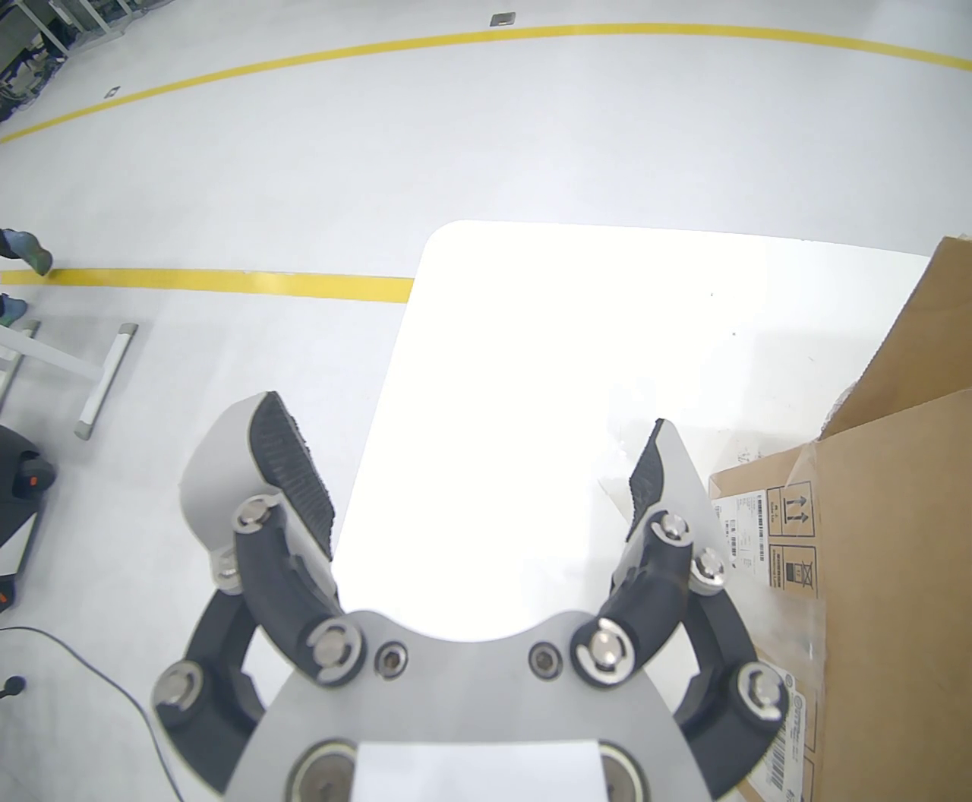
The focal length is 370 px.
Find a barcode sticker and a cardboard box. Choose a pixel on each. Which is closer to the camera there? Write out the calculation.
Barcode sticker: pixel (740, 513), depth: about 28.4 cm
Cardboard box: pixel (852, 508), depth: about 16.1 cm
Comparison: 16.1 < 28.4
Answer: cardboard box
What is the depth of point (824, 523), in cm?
18.1
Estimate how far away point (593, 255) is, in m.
0.46
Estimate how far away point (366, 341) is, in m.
1.20
